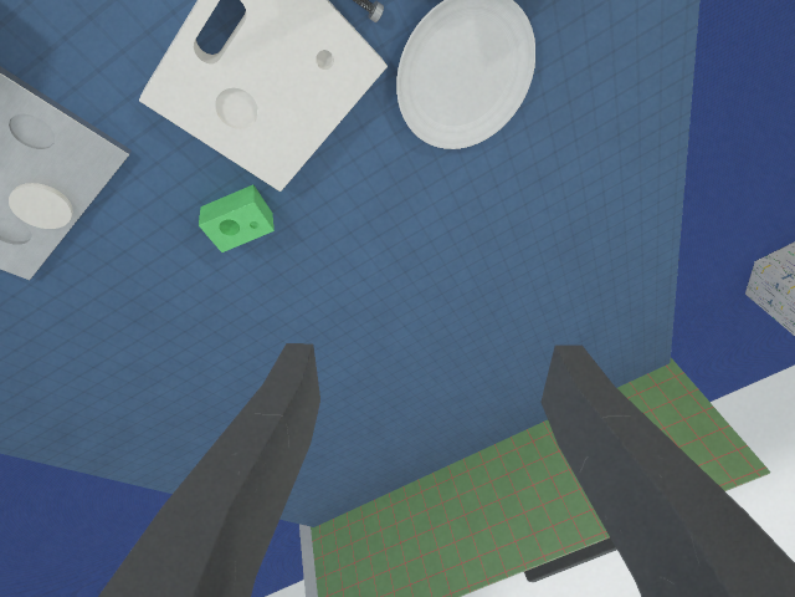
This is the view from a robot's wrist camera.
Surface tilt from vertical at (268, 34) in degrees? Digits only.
90

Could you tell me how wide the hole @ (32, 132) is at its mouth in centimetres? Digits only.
3.2

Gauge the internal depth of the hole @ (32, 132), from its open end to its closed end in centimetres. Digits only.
0.4

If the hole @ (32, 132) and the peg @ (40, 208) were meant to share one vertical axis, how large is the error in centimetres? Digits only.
7.7

